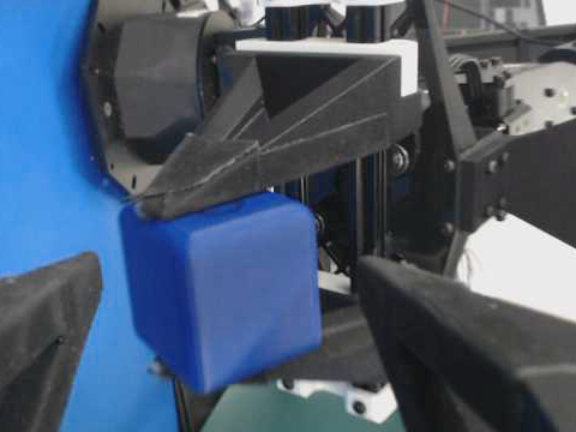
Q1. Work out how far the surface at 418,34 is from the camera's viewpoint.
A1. Roughly 25.6 cm.

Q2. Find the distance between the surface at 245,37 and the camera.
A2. Roughly 62.1 cm.

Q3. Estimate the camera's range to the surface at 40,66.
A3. Roughly 54.2 cm.

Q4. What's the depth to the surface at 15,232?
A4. Roughly 50.9 cm.

